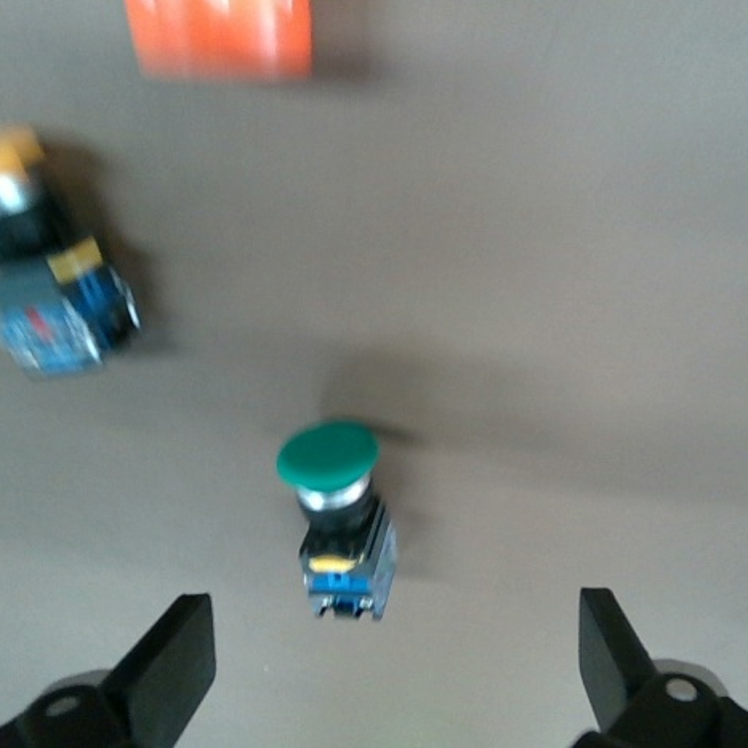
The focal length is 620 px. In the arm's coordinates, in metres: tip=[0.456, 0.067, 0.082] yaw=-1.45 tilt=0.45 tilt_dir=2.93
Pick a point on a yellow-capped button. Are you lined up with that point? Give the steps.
Yellow-capped button: pixel (28, 250)
Spot straight below the gripper: (447, 414)
Gap right in the image ~ -0.138 m
Gap up in the image ~ 0.071 m
Image right, in the arm's axes = (cos(yaw), sin(yaw)) = (cos(-1.45), sin(-1.45)) = (0.121, -0.993)
Image up, in the arm's axes = (-sin(yaw), cos(yaw)) = (0.993, 0.121)
Move = gap right * image right + gap up * image up = -0.138 * (0.121, -0.993) + 0.071 * (0.993, 0.121) = (0.054, 0.146) m
New position = tip + move = (0.456, 0.067) + (0.054, 0.146) = (0.510, 0.213) m
Distance to move = sqrt(0.054**2 + 0.146**2) = 0.156 m
Lined up (within 0.02 m)? 0.156 >= 0.02, so no
